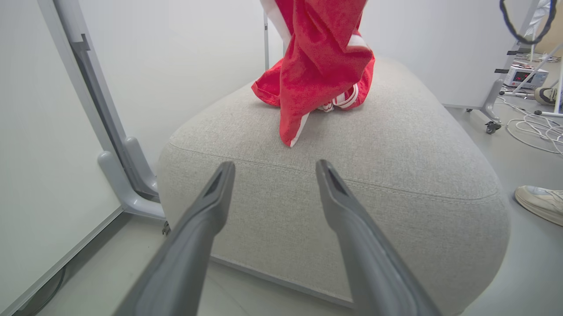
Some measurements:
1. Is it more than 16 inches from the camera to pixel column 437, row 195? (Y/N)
N.
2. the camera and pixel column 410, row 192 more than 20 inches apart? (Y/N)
N.
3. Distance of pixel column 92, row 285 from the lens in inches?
18.7 inches.
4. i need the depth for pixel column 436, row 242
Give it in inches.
9.6 inches.
